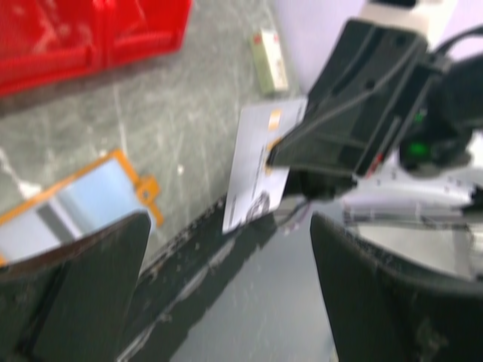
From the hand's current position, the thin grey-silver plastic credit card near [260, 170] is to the right.
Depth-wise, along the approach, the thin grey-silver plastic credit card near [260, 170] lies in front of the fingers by 42 millimeters.
